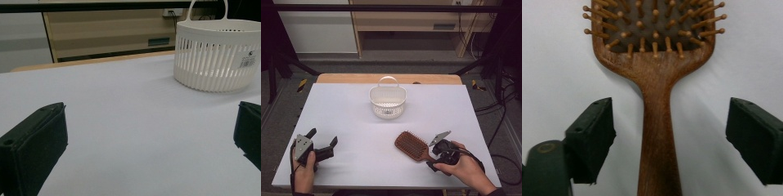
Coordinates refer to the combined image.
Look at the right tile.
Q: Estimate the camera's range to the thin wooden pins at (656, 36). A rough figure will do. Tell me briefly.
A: Approximately 11 centimetres.
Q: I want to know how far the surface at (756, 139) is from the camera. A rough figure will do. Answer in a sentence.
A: The surface at (756, 139) sits about 7 centimetres away.
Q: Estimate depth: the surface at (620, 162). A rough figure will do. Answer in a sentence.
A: The camera is 12 centimetres from the surface at (620, 162).
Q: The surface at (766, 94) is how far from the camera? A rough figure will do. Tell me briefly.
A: 13 centimetres.
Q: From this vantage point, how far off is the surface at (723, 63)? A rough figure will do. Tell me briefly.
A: Maybe 13 centimetres.
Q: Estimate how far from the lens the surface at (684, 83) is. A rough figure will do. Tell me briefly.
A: About 13 centimetres from the camera.
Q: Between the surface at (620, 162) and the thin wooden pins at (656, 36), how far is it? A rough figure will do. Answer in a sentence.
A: It's about 9 centimetres.
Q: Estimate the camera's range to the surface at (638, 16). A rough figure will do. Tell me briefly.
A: 11 centimetres from the camera.
